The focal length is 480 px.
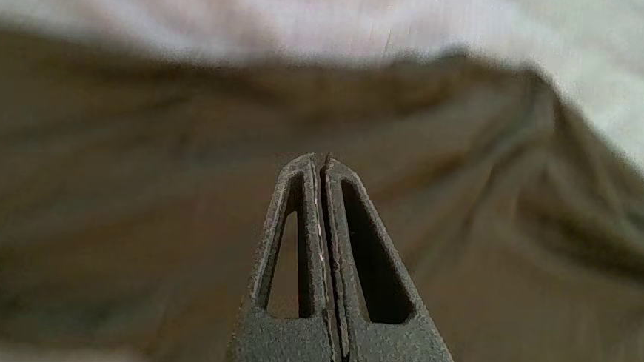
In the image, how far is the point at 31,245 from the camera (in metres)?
0.221

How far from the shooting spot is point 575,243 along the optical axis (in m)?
0.407

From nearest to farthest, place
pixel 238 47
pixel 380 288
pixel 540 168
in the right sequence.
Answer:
1. pixel 380 288
2. pixel 238 47
3. pixel 540 168

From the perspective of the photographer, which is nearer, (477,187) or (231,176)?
(231,176)

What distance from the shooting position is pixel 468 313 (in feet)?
1.190

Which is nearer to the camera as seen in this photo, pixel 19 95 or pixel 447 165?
pixel 19 95

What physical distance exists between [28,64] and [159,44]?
70 mm

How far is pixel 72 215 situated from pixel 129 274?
0.138 feet

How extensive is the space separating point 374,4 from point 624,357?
1.187ft

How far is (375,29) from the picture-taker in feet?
1.130

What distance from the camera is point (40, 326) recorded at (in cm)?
21.2

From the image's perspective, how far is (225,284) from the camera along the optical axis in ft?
0.874

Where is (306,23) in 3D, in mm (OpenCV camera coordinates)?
(-11, -104, 317)

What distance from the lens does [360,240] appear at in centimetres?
10.6

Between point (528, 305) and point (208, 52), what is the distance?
30.5cm

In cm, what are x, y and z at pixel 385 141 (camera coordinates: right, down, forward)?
(4.1, -2.6, 32.2)

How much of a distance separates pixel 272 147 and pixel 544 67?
0.856 feet

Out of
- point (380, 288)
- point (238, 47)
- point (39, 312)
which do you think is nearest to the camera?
point (380, 288)

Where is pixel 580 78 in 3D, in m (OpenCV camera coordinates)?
(0.223, -0.089, 0.438)

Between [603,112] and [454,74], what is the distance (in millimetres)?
171

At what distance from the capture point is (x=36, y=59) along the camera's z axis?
0.778ft

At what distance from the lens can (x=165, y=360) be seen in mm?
246
